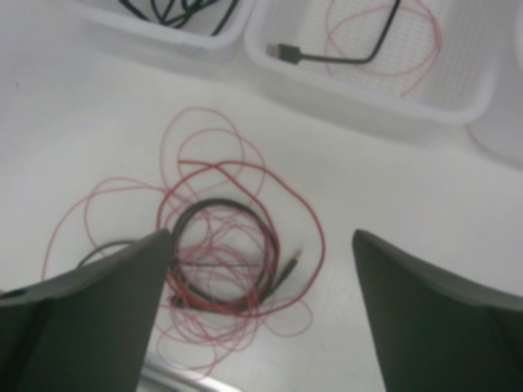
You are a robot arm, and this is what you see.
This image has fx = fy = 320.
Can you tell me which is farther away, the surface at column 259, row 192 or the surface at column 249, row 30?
surface at column 259, row 192

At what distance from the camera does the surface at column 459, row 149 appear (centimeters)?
41.4

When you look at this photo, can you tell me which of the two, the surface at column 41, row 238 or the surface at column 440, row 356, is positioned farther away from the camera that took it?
surface at column 41, row 238

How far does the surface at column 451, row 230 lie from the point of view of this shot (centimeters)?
39.7

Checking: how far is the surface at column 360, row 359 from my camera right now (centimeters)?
37.8

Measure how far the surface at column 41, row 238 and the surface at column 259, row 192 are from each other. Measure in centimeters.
30.2

